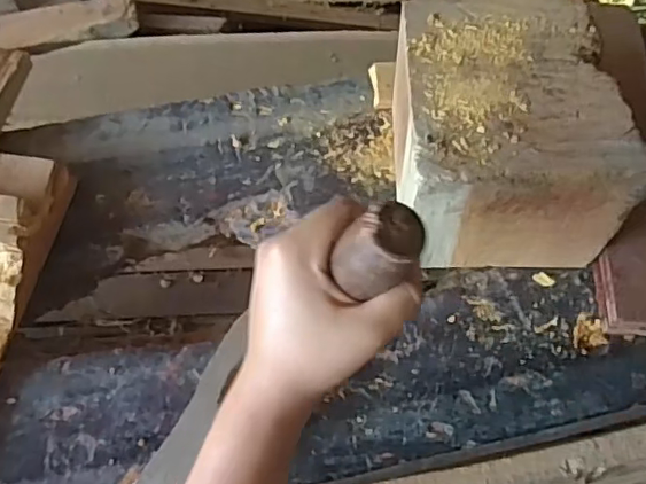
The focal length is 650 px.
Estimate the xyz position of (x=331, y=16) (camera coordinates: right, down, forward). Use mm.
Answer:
(17, -439, 1266)

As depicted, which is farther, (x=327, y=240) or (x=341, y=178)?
(x=341, y=178)

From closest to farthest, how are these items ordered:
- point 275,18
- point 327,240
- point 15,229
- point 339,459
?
point 327,240 → point 339,459 → point 15,229 → point 275,18

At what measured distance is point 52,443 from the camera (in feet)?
1.665

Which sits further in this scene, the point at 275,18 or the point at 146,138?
the point at 275,18

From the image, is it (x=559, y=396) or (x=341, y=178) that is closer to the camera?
(x=559, y=396)

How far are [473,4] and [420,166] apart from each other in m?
0.167

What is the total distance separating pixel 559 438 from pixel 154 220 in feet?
1.323

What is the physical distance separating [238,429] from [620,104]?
34.8cm

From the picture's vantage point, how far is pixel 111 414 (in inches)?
20.33

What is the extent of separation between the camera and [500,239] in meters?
0.524

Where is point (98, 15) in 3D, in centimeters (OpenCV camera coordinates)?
(-36.1, -36.5, 106.2)

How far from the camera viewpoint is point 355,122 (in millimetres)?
652

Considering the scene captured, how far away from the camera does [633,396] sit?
0.511 meters

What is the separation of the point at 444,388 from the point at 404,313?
0.787 ft

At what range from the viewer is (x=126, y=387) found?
52.7cm

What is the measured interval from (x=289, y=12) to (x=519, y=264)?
2.914 feet

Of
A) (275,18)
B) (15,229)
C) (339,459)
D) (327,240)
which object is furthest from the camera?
(275,18)

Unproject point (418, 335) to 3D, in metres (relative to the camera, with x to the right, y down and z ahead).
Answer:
(0.080, 0.079, 0.541)

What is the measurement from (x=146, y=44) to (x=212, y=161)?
467 mm

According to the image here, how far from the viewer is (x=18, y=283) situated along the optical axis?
545 millimetres

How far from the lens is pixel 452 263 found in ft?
1.819

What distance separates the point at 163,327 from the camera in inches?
40.61
